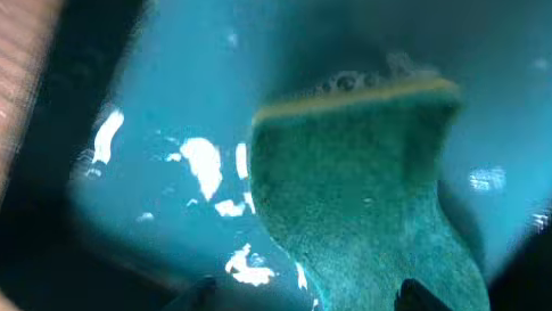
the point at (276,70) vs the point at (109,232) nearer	the point at (276,70)
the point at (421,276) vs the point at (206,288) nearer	the point at (206,288)
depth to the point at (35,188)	12.9 cm
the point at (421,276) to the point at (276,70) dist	9.4 cm
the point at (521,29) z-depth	12.1 cm
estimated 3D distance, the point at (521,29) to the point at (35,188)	17.4 cm
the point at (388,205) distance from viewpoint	12.6 cm
